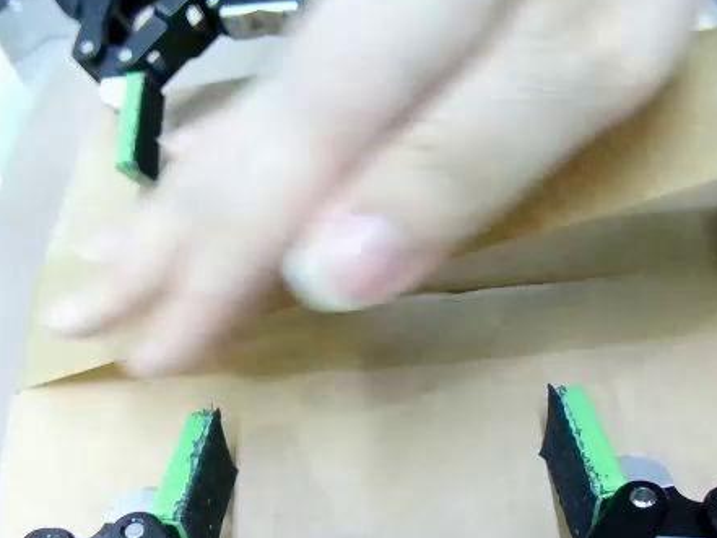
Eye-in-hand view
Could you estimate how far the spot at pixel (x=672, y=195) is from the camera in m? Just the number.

0.200

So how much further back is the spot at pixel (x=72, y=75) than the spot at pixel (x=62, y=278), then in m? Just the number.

0.275

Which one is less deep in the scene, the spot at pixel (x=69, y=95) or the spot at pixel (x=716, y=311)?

spot at pixel (x=716, y=311)

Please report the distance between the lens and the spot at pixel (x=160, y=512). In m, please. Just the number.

0.104

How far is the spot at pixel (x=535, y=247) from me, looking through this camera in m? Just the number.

0.194

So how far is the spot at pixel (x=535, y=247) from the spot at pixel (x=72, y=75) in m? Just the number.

0.461

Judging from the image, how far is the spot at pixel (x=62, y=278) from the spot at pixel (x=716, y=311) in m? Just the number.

0.231

